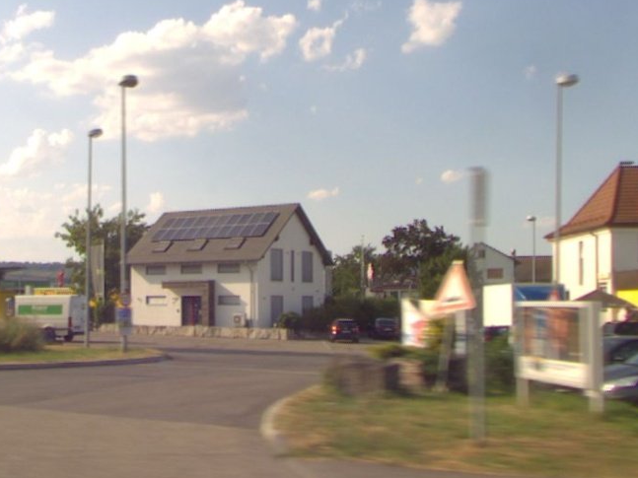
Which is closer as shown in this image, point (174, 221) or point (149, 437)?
point (149, 437)

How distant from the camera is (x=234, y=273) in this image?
7013cm

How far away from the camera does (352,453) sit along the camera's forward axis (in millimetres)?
9307

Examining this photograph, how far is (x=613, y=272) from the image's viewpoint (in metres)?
56.3

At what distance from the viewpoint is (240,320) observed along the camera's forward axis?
6905cm

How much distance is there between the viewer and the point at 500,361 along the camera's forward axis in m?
20.9

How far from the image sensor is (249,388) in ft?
57.6

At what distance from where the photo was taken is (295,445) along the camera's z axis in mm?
9739

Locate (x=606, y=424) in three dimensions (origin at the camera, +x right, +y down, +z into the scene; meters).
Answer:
(3.11, 1.99, 11.49)

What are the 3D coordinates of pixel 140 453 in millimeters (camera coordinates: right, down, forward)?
(-1752, 2029, 9291)

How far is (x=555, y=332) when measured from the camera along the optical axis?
13.0m

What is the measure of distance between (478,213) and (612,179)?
53.7 metres

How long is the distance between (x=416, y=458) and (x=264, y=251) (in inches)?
2376

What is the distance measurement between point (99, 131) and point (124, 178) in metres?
9.15

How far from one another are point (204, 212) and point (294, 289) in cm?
976

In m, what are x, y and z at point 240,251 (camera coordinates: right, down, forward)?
(-5.83, 0.91, 70.17)

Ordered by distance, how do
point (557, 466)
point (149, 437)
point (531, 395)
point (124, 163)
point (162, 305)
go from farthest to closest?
point (162, 305), point (124, 163), point (531, 395), point (149, 437), point (557, 466)

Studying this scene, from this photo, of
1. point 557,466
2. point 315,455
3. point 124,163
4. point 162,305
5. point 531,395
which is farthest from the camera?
point 162,305

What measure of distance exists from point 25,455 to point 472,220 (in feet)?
15.7

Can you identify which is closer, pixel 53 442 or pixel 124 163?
pixel 53 442

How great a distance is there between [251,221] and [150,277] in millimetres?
8824

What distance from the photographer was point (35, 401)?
1353cm

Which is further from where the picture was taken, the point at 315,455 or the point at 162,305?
the point at 162,305
